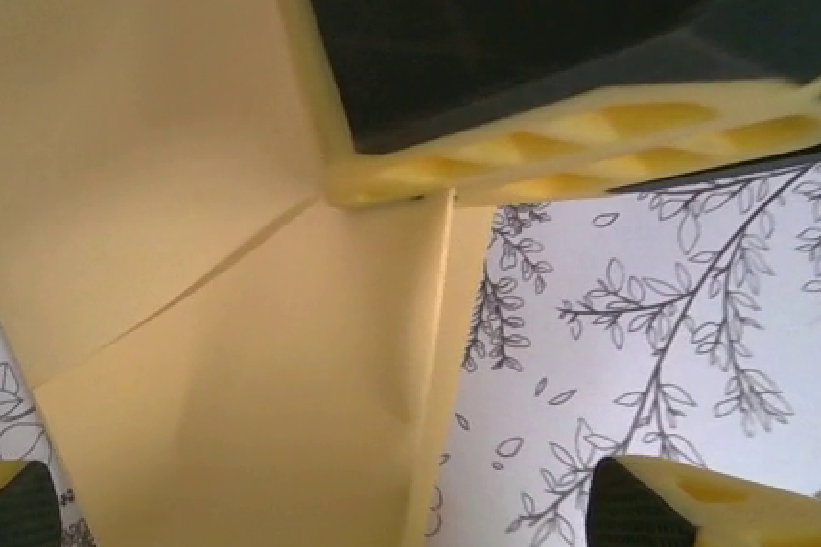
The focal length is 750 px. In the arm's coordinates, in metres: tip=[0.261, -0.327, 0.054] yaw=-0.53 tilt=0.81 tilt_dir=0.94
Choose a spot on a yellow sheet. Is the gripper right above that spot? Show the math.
Yellow sheet: pixel (234, 344)
Going straight down, the gripper lands at: (297, 495)
Error right in the image ≈ -0.012 m
Error up in the image ≈ 0.026 m
Image right, in the arm's axes = (cos(yaw), sin(yaw)) = (cos(-0.53), sin(-0.53)) = (0.863, -0.506)
Image up, in the arm's axes = (-sin(yaw), cos(yaw)) = (0.506, 0.863)
Move = error right × image right + error up × image up = -0.012 × (0.863, -0.506) + 0.026 × (0.506, 0.863) = (0.003, 0.029) m
Target = tip + move = (0.261, -0.327) + (0.003, 0.029) = (0.264, -0.298) m
Length of the move = √(0.003² + 0.029²) = 0.029 m
Lined up (within 0.02 m)? 0.029 ≥ 0.02, so no
